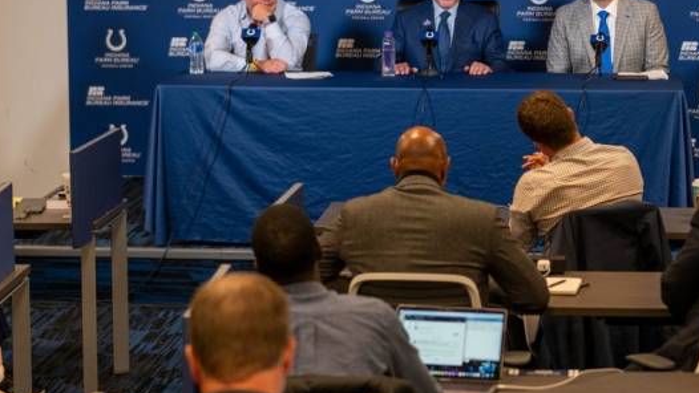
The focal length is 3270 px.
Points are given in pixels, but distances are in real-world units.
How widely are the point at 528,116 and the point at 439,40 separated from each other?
7034 millimetres

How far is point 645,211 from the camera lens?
11.3 meters

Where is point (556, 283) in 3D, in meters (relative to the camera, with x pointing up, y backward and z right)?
(-0.28, -10.58, 0.67)

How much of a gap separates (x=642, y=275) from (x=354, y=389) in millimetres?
4479

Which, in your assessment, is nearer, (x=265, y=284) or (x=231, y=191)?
(x=265, y=284)

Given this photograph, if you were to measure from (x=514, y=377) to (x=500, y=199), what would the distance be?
811cm

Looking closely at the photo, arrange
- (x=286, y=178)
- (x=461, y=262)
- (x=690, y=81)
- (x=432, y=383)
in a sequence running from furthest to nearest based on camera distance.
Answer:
(x=690, y=81) > (x=286, y=178) > (x=461, y=262) > (x=432, y=383)

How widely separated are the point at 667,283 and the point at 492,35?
9.23 metres

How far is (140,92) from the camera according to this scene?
2139cm

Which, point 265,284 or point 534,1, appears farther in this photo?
point 534,1

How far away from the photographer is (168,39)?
2130 cm

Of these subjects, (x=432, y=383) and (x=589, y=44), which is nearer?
(x=432, y=383)

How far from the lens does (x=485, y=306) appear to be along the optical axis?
977cm

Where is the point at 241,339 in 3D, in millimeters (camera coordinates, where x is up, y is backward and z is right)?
(-226, -5182, -171)

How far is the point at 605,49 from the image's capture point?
60.1 feet

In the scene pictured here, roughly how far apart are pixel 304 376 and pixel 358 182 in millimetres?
10133

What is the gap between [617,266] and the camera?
11460mm

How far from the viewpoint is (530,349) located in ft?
37.2

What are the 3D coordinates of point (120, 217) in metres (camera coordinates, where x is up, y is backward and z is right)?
(-0.09, -14.43, -1.01)

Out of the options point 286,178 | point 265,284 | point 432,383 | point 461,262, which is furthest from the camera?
point 286,178

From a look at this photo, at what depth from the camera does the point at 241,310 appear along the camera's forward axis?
5.19 metres

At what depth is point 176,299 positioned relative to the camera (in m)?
16.7

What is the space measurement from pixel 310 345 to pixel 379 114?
9530 mm
